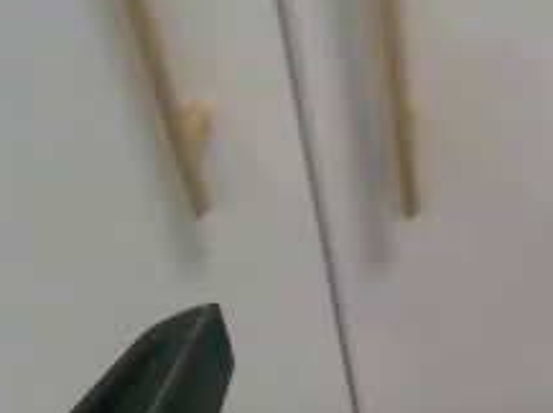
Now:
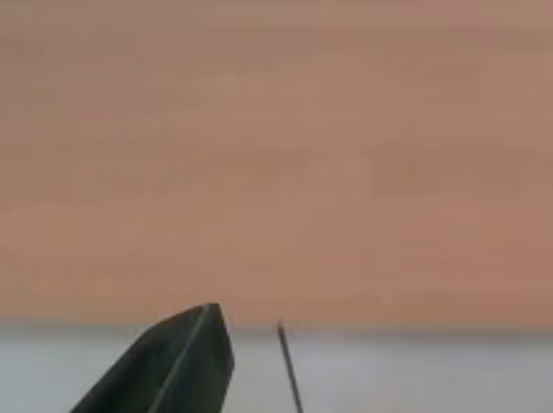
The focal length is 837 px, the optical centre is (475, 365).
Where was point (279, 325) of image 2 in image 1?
out of view
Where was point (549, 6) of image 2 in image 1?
out of view
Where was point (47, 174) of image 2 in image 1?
out of view
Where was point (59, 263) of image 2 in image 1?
out of view
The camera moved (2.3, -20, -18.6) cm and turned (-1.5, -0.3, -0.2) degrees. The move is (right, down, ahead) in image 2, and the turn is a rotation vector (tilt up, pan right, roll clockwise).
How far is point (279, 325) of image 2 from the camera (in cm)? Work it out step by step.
Same point in image 1: out of view, so can't triangulate
Depth by eye ≈ 31.8 cm
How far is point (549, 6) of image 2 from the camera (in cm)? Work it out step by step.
Same point in image 1: out of view, so can't triangulate
Depth by eye ≈ 54.7 cm
